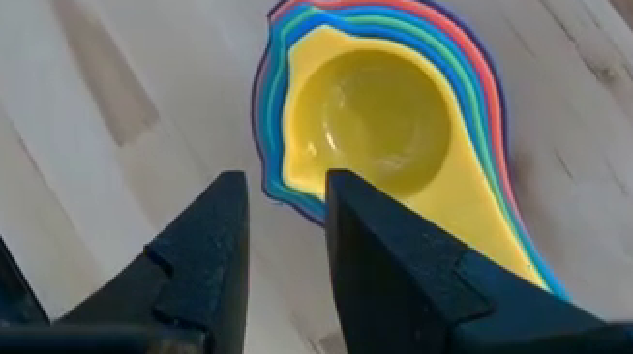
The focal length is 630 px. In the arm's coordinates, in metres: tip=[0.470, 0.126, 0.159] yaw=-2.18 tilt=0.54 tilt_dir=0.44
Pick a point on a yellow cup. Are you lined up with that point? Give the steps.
Yellow cup: at (376, 126)
Spot straight below the gripper: (410, 122)
Gap right in the image ≈ -0.010 m
Gap up in the image ≈ -0.002 m
Image right, in the arm's axes = (cos(yaw), sin(yaw)) = (cos(-2.18), sin(-2.18)) = (-0.572, -0.820)
Image up, in the arm's axes = (-sin(yaw), cos(yaw)) = (0.820, -0.572)
Move = gap right × image right + gap up × image up = -0.010 × (-0.572, -0.820) + (-0.002) × (0.820, -0.572) = (0.004, 0.009) m
Target = tip + move = (0.470, 0.126) + (0.004, 0.009) = (0.474, 0.135) m
Length of the move = √(0.004² + 0.009²) = 0.010 m
Lined up (within 0.02 m)? 0.010 < 0.02, so yes
